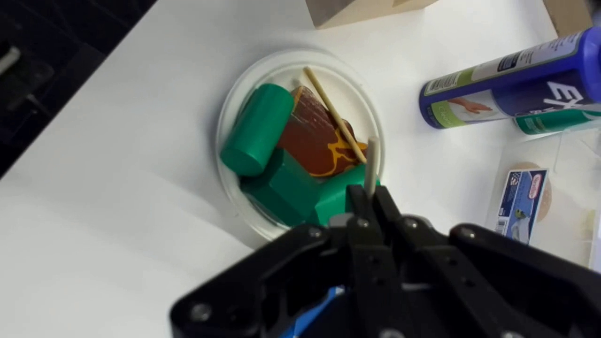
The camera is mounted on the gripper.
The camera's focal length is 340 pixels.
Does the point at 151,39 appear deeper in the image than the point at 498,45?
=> No
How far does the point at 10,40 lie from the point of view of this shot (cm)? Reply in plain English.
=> It's roughly 11.5 cm from the lens.
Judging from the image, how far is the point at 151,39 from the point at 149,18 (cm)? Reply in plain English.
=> It's about 1.4 cm.
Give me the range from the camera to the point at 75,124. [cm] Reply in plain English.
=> Somewhere near 20.6 cm.
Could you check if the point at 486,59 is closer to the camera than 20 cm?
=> No
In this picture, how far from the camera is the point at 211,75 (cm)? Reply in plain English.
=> Approximately 24.6 cm.
